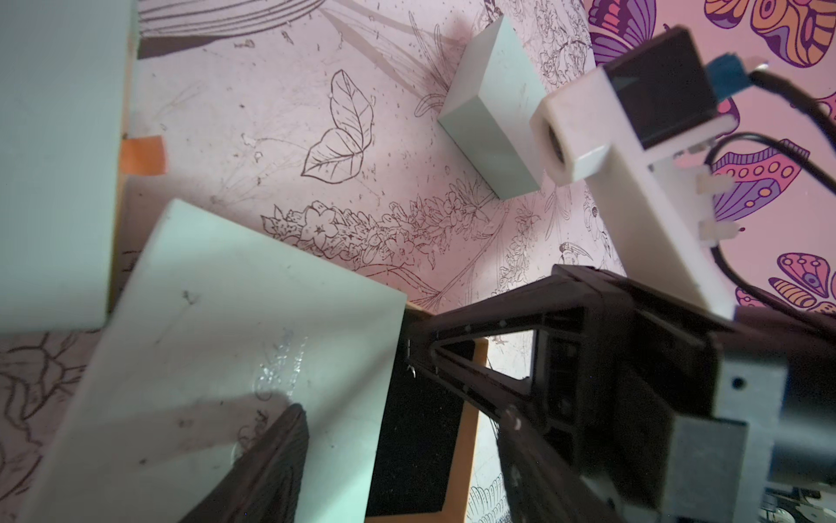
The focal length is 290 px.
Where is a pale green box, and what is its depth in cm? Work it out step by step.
Position in the image: (497, 91)
Endpoints: (464, 52), (536, 190)
Apparent size = sqrt((536 - 464)^2 + (190 - 52)^2) = 156 px
Actual size: about 11.8 cm
Depth = focal length * actual size / apparent size = 290 * 11.8 / 156 = 21.9 cm
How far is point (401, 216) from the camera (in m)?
0.183
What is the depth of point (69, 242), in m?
0.067
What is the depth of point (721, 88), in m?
0.097
